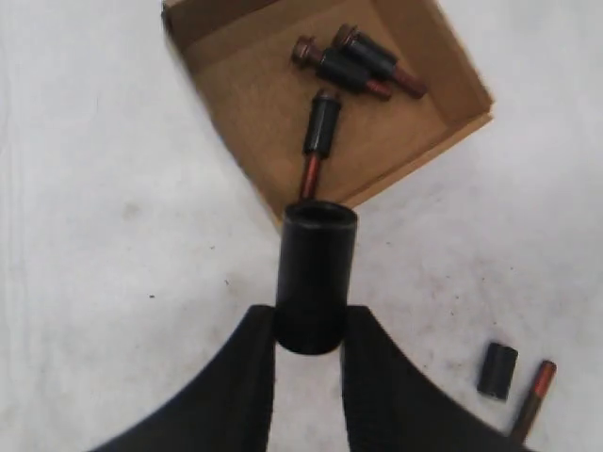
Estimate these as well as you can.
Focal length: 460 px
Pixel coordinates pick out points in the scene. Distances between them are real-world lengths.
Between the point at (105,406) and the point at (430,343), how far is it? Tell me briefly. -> Around 0.203 m.
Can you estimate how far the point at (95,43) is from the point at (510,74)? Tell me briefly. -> Looks like 0.321 m.
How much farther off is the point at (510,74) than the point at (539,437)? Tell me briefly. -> Estimated 0.073 m.
